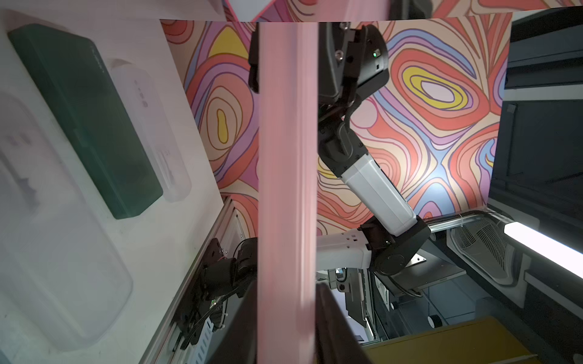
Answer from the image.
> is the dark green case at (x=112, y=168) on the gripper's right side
nope
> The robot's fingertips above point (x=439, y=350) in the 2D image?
yep
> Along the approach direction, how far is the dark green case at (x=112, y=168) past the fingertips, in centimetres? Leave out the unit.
19.2
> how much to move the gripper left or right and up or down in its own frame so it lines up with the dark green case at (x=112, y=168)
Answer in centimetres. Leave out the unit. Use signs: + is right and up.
(-24.7, -2.6)
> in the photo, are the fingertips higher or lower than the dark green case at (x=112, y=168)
lower
